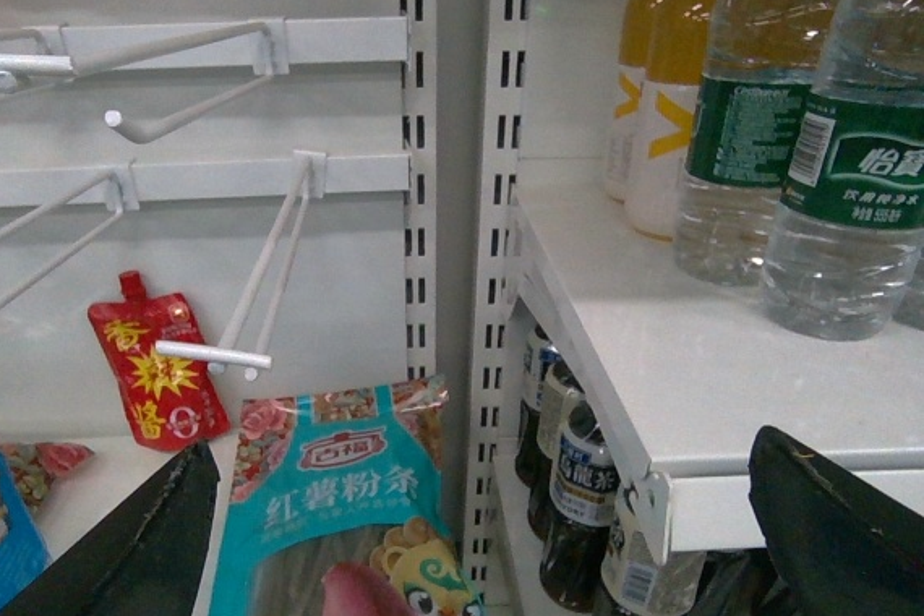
1. Sideways move to line up with the teal snack bag, please. I need it in cm.
left 5.4 centimetres
2. camera image wise should i go up or down to be aiming at the teal snack bag
down
3. Give me the range from the camera to the teal snack bag. I need it in cm.
roughly 43.9 centimetres
